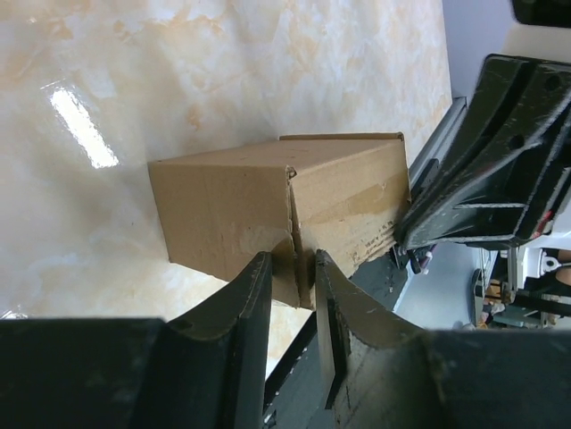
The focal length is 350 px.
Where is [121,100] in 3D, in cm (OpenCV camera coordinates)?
(-8.7, -5.9, 17.9)

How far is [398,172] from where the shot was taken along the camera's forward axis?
203 millimetres

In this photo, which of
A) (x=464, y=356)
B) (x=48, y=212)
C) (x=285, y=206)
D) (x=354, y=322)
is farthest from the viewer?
(x=48, y=212)

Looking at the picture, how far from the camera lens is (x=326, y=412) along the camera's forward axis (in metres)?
0.07

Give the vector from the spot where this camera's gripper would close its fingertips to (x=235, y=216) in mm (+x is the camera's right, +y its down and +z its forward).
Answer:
(-26, -18, 8)

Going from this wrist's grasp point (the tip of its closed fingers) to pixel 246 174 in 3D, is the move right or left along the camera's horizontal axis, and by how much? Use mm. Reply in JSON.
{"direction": "left", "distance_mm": 19}

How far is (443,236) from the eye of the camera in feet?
0.68

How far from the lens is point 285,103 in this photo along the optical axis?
27.9 centimetres

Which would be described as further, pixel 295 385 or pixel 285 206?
pixel 295 385

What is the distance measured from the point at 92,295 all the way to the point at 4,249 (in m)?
0.04

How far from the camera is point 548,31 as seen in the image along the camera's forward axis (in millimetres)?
192

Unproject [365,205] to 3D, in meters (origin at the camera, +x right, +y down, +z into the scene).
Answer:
(0.038, -0.005, 0.177)

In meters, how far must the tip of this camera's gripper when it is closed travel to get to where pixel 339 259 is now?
0.03

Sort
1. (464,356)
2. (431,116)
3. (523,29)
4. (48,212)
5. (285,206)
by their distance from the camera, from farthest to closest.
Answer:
(431,116), (523,29), (48,212), (285,206), (464,356)

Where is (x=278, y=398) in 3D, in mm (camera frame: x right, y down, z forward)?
(-10, 159, 301)

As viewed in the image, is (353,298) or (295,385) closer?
(353,298)

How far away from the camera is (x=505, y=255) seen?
1307 mm

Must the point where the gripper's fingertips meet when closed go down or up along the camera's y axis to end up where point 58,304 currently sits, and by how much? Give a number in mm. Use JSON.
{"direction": "down", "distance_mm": 23}

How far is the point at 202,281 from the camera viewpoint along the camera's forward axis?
22.9 centimetres

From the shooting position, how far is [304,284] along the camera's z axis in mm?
144

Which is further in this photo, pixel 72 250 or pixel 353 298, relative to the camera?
pixel 72 250

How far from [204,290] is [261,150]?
0.10 m

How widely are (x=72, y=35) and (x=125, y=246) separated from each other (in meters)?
0.10

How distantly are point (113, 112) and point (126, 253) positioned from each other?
0.07 metres

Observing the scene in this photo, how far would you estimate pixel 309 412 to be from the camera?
332 millimetres

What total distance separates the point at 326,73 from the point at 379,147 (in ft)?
0.53

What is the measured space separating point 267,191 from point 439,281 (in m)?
0.58
